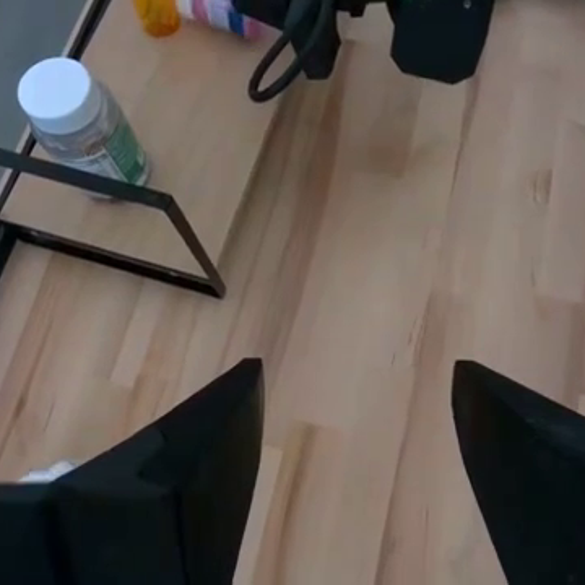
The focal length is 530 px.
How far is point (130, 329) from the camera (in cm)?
46.4
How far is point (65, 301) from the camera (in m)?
0.471
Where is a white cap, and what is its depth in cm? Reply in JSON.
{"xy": [60, 96], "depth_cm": 34.9}
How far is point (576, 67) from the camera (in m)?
0.544
